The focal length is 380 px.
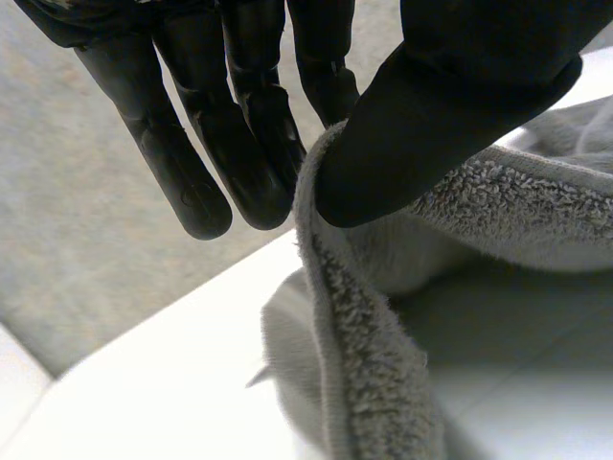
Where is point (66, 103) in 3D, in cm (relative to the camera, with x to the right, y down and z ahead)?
(-38.5, -20.8, 59.6)

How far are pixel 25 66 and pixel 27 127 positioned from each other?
9.2 centimetres

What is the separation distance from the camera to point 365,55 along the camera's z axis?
0.707 m

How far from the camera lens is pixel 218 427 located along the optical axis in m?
0.381

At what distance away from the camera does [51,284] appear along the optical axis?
0.640 meters

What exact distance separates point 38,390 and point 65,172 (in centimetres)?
35.7

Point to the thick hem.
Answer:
(374,384)

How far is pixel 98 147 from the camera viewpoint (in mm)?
619

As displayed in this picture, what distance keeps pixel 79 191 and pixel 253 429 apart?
49.5 centimetres

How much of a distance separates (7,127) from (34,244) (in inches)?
7.43

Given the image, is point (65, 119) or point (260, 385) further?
point (65, 119)

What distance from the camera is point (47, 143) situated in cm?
59.9

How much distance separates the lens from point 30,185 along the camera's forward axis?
60.4cm

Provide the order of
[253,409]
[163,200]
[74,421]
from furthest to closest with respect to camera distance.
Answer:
[163,200]
[74,421]
[253,409]

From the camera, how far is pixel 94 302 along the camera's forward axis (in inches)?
26.12

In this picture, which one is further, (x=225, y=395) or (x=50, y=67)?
(x=50, y=67)

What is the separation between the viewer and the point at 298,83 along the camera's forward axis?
68.5 centimetres

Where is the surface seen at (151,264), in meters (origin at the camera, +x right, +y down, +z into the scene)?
(-0.280, 0.056, 0.676)
